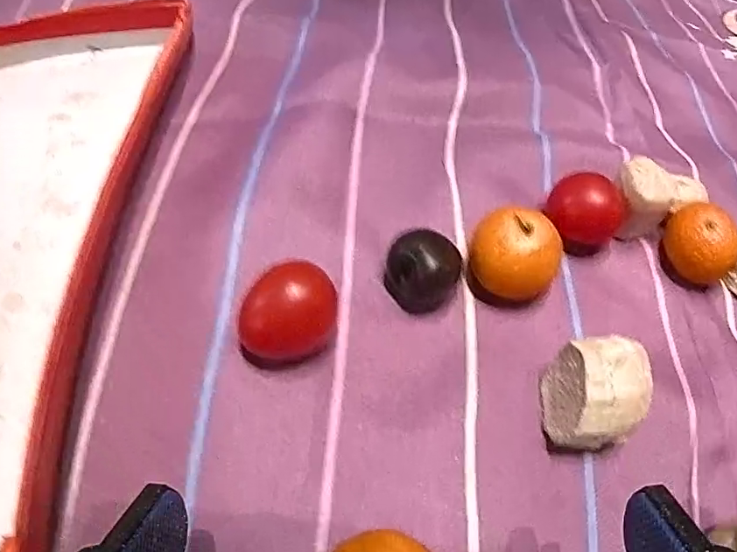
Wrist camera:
Judging by depth from the camera, is the red tomato at pixel 289,308 closer or farther than the purple striped cloth at pixel 401,59? Closer.
Can you tell me if the red tomato at pixel 289,308 is too wide for a gripper that opens to 2 centimeters? Yes.
Which direction, right or left, gets the red-rimmed white tray at pixel 46,146 over to the purple striped cloth at pixel 401,59? Right.
In the picture, would the purple striped cloth at pixel 401,59 be moved right or left to get to the red tomato at pixel 289,308? Left.
relative to the red-rimmed white tray at pixel 46,146, is the purple striped cloth at pixel 401,59 down or up in the photo Up.
Determine whether the red tomato at pixel 289,308 is down or up from the red-rimmed white tray at pixel 46,146 in the image. Down.
